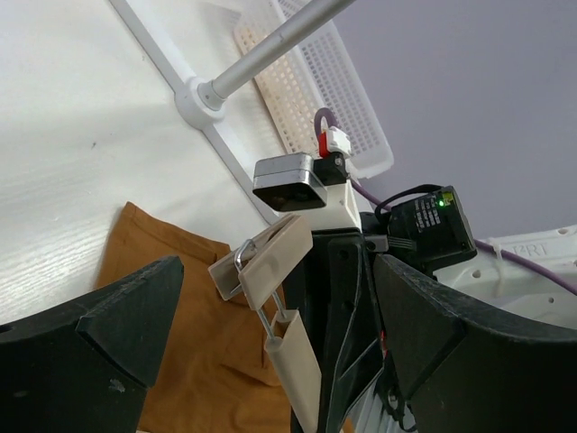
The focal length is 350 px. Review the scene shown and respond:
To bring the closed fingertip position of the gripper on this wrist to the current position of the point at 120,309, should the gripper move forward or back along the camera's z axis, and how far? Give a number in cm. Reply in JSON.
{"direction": "back", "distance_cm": 5.3}

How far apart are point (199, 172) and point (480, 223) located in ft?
2.07

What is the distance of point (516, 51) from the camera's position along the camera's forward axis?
0.64 metres

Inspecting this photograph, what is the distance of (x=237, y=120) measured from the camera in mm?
498

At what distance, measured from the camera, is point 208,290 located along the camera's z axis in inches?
13.75

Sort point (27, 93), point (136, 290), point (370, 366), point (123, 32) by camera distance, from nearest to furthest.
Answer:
1. point (136, 290)
2. point (370, 366)
3. point (27, 93)
4. point (123, 32)

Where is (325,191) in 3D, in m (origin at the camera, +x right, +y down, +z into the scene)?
(0.023, -0.020, 0.240)

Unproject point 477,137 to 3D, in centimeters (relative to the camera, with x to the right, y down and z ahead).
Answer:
(37.8, -17.0, 71.0)

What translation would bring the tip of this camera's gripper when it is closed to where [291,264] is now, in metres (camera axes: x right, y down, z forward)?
(0.006, 0.005, 0.022)

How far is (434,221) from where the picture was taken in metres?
0.28

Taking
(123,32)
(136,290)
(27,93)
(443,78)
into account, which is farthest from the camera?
(443,78)

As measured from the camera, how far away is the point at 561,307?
39.1 cm

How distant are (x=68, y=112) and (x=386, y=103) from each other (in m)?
0.63

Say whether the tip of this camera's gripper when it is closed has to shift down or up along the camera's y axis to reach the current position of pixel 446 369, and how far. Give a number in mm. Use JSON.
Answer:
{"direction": "down", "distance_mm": 18}

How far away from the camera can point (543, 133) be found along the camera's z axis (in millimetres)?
659

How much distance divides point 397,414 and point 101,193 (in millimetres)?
529

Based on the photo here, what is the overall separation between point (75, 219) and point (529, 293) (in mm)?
422

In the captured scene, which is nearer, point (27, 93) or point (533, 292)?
point (27, 93)

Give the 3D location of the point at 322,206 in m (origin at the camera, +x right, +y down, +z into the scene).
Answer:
(0.021, -0.010, 0.241)

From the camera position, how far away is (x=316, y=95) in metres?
0.49

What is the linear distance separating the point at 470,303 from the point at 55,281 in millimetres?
263

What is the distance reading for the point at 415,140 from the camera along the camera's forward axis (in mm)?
762

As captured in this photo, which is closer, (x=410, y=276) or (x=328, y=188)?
(x=410, y=276)

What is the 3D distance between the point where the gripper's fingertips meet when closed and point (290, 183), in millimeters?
79

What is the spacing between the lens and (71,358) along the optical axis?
7.5cm

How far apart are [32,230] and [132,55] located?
0.23 meters
